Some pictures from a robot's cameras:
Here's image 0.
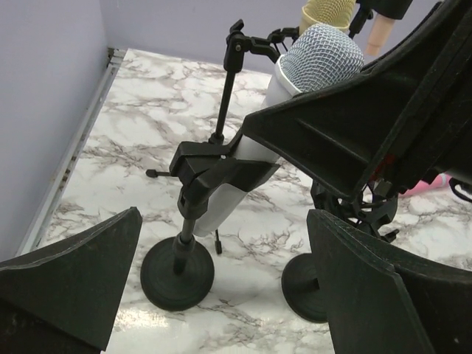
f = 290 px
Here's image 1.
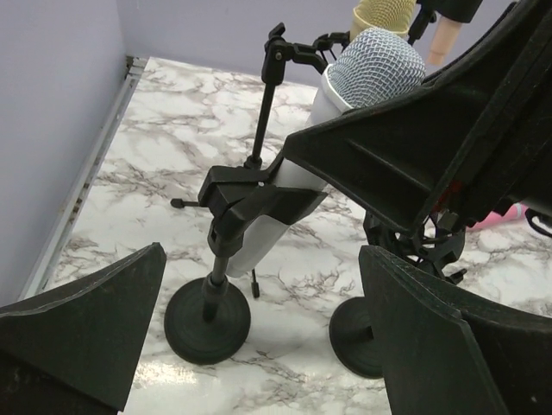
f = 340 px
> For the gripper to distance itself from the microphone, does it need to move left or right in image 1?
left
